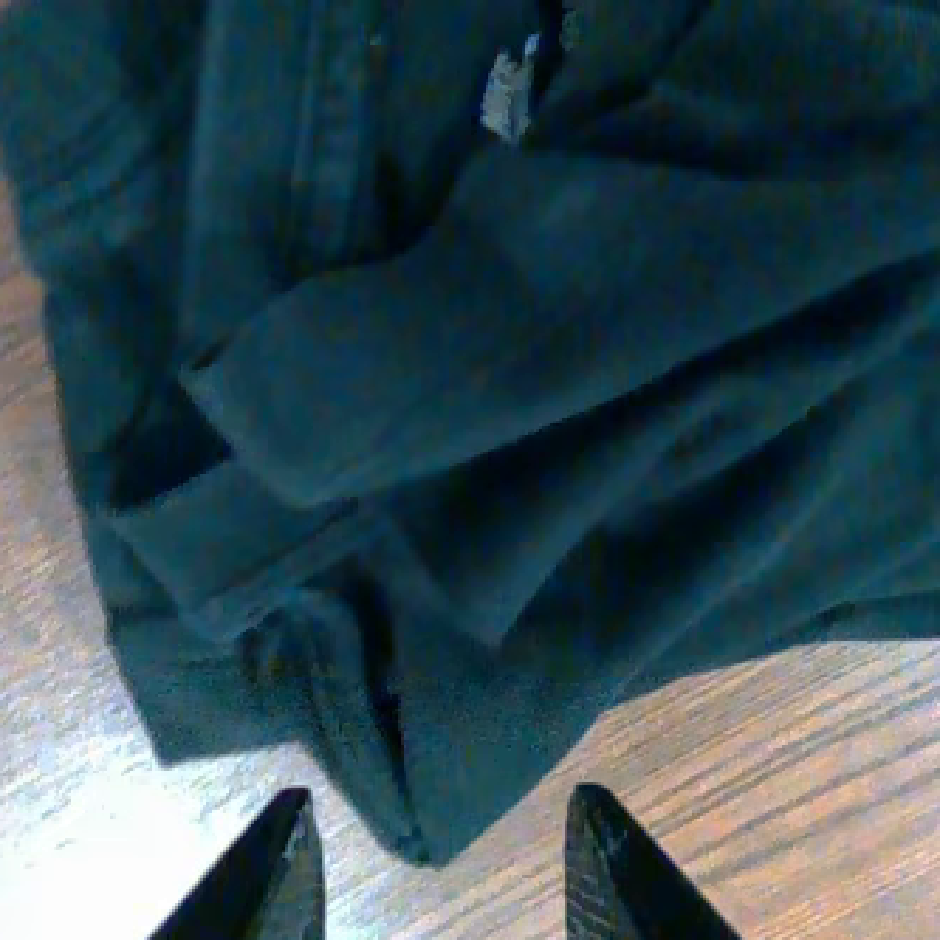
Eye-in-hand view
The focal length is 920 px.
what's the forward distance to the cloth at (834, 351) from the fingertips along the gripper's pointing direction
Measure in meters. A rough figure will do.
It's 0.06 meters.
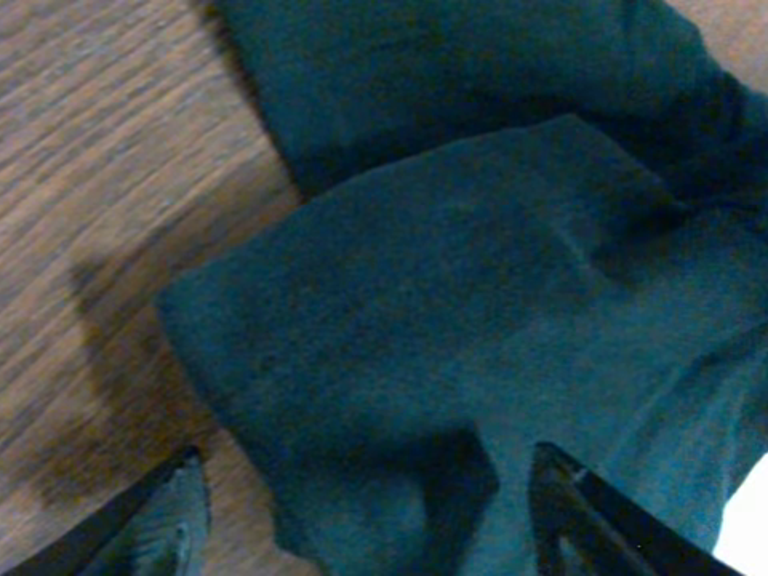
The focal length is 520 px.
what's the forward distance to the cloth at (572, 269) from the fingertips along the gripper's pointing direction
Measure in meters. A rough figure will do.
It's 0.03 meters.
